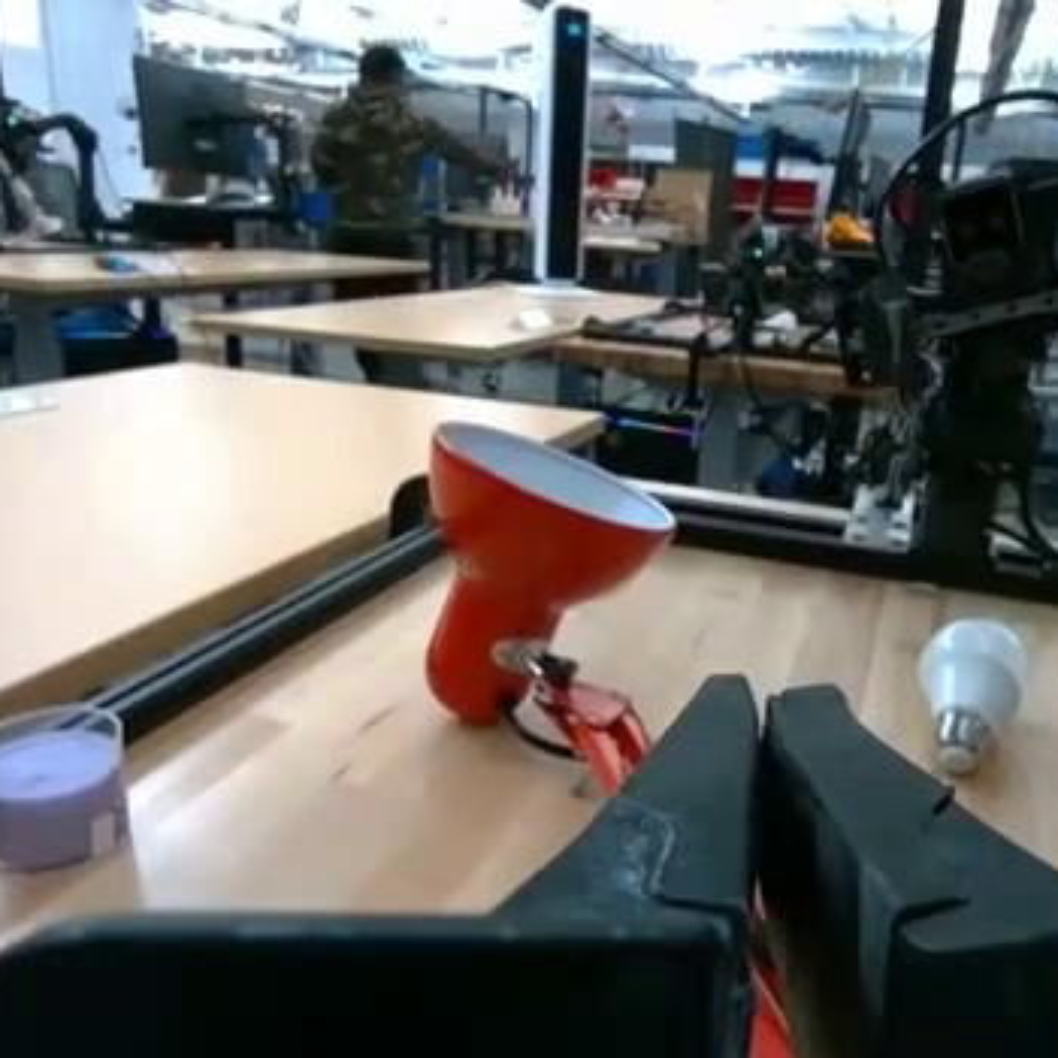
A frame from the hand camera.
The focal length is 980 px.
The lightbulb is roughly 4.6cm across.
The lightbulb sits 50.6cm from the camera.
